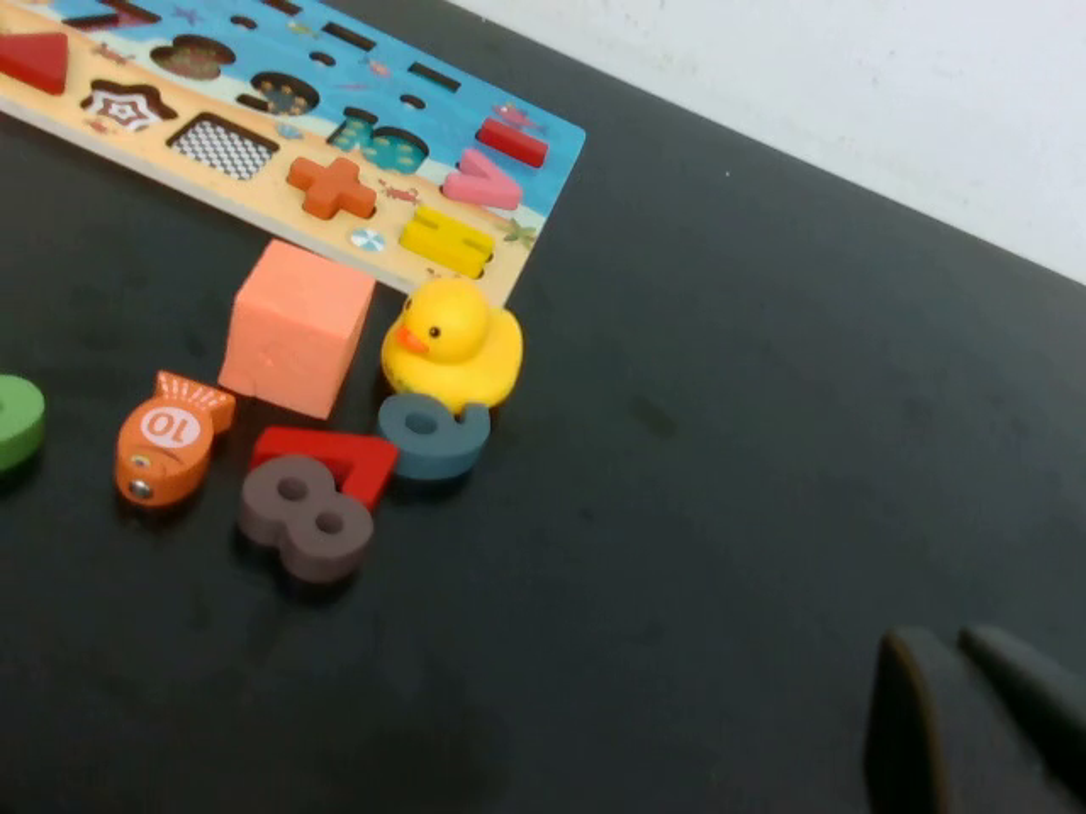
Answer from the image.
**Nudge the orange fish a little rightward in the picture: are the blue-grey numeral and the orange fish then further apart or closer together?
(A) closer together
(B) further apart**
A

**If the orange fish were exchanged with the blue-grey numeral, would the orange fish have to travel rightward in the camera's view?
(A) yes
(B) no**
A

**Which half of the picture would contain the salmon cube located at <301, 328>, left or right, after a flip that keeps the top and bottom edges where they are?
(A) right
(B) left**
A

